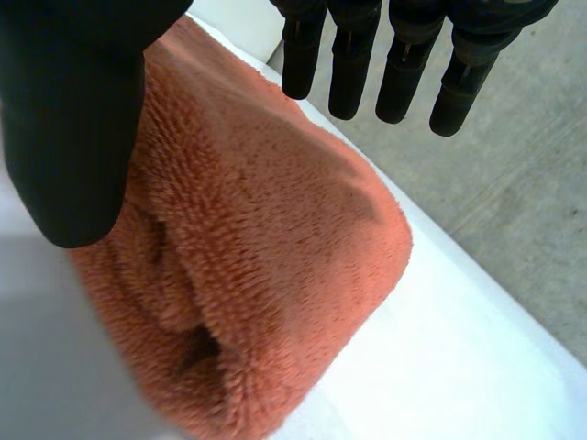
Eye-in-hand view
The photo places the surface at 410,347 at a depth of 22.4 cm.
Looking through the camera, the surface at 514,369 is about 30.7 cm away.
The surface at 387,390 lies at roughly 18.2 cm from the camera.
Judging by eye, the surface at 382,163 is 70.2 cm from the camera.
From where the picture was taken, the surface at 526,380 is about 30.5 cm away.
Between the surface at 536,414 and the surface at 524,41, the one that lies farther from the camera is the surface at 524,41.
